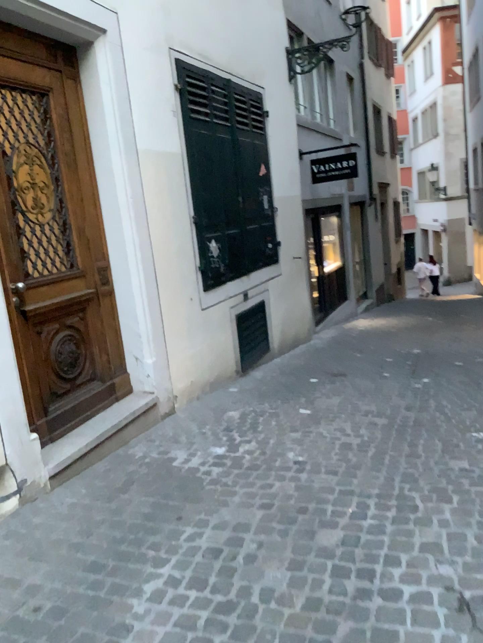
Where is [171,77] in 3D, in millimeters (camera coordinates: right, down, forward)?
(-580, -1982, 4500)

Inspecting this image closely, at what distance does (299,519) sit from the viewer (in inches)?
101

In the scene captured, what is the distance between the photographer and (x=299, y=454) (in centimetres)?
338

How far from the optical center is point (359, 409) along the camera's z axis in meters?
4.25

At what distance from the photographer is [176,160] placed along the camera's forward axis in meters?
4.59

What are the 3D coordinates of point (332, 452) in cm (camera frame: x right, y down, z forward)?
(58, 87, 339)

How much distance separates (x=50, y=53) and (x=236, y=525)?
312 cm

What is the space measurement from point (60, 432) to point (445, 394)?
120 inches

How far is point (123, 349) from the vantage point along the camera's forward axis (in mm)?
4105

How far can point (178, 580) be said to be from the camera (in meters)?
2.18

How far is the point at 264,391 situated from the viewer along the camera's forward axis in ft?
16.1

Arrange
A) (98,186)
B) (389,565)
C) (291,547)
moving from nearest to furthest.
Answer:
(389,565)
(291,547)
(98,186)

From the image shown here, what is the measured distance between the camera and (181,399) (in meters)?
4.55

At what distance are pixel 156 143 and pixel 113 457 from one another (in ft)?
8.02

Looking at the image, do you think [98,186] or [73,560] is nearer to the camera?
[73,560]

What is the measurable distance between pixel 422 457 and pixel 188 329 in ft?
7.31

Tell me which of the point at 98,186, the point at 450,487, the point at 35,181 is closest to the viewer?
the point at 450,487

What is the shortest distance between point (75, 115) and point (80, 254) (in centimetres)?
96

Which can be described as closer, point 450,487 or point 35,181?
point 450,487

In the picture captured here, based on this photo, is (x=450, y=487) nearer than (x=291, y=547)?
No

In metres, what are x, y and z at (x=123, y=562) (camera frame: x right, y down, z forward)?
(-0.51, 1.08, 2.33)

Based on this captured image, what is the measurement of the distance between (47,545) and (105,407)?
1485mm

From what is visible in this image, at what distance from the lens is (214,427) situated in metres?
4.02
